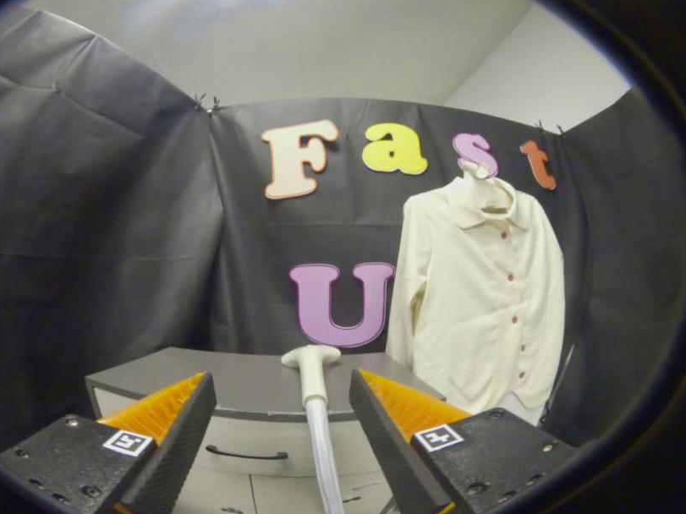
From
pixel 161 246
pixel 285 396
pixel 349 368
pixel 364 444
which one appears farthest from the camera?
pixel 161 246

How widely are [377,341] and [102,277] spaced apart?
0.763 m

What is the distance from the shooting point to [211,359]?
0.475 meters

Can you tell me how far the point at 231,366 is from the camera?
448 millimetres

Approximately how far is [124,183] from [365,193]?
2.308ft

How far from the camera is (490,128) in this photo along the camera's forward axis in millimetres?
1012

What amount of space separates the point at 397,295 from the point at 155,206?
61.8 centimetres

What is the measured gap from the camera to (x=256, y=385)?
36.4 cm

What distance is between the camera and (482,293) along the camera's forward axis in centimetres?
49.0

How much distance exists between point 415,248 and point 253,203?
563mm

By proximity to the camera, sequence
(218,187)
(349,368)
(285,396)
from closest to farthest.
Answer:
(285,396) → (349,368) → (218,187)

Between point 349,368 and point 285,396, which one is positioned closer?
point 285,396

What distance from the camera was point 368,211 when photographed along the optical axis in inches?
34.26

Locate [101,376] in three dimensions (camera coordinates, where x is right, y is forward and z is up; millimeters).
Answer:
(-347, 257, -213)

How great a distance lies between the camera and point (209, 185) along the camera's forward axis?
0.761 meters

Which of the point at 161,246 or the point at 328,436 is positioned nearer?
the point at 328,436

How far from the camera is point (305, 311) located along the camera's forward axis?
83.7cm

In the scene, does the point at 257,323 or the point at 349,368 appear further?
the point at 257,323

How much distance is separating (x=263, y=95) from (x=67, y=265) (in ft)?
7.775

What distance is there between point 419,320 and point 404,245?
17.0 cm

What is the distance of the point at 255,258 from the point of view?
0.824 m

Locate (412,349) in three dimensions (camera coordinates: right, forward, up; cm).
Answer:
(13.2, 46.8, -18.9)

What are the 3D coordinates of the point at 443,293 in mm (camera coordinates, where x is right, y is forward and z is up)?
(186, 480, -75)
